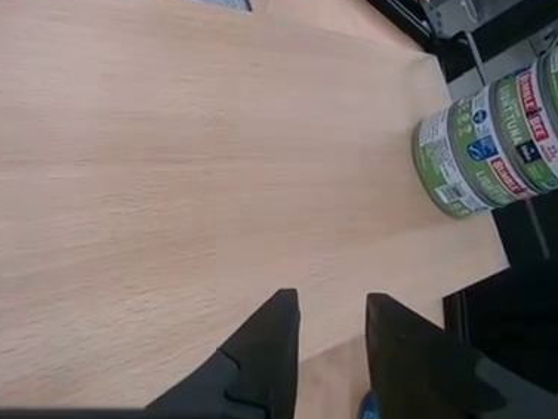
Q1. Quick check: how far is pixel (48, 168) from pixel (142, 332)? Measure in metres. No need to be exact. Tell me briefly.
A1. Pixel (48, 168) and pixel (142, 332) sit about 0.07 m from each other.

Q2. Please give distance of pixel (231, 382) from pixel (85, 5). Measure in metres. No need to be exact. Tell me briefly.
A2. Going straight from pixel (231, 382) to pixel (85, 5) covers 0.20 m.

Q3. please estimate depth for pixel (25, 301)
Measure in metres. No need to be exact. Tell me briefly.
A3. In camera coordinates, pixel (25, 301) has a depth of 0.16 m.

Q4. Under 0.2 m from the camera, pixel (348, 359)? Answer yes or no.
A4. No.

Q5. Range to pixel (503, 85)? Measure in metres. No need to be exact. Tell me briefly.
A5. The picture puts pixel (503, 85) at a depth of 0.30 m.

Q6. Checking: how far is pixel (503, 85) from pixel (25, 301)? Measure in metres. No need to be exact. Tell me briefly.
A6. Pixel (503, 85) and pixel (25, 301) are 0.29 m apart.

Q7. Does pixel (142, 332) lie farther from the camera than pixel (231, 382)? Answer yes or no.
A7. Yes.

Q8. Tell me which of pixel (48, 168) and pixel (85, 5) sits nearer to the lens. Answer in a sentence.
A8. Between pixel (85, 5) and pixel (48, 168), the nearer to the camera turns out to be pixel (48, 168).

